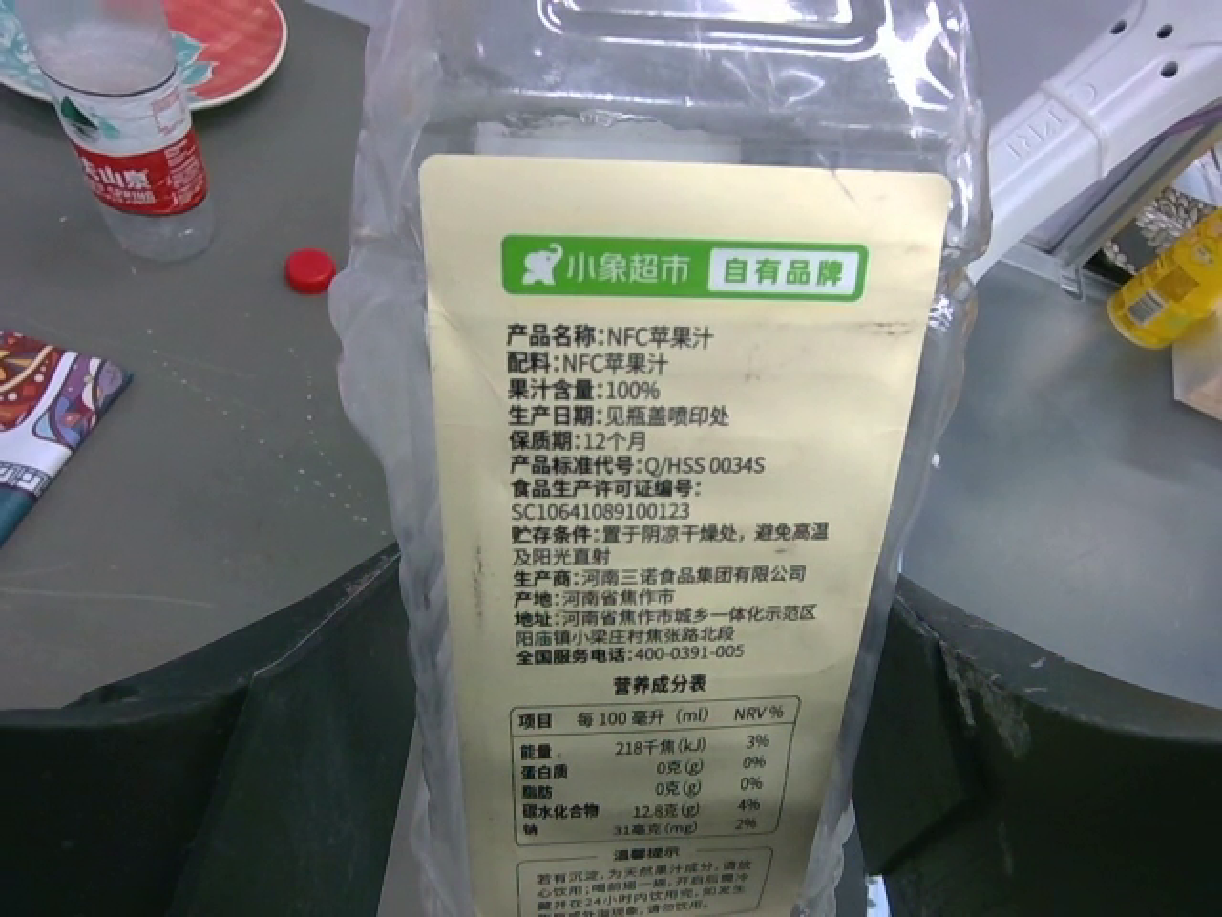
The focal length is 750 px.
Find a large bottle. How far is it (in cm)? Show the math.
Pixel: (104, 52)
Opposite edges: (69, 138), (185, 107)
Size in pixels = sqrt((185 - 69)^2 + (138 - 107)^2) = 120 px
Real size ≈ 6.3 cm
Depth = focal length * real size / size in pixels = 750 * 6.3 / 120 = 39.4 cm
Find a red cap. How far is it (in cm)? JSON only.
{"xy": [308, 268], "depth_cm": 49.9}
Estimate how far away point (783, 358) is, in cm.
7.6
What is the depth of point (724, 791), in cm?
9.9
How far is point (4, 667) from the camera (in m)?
0.352
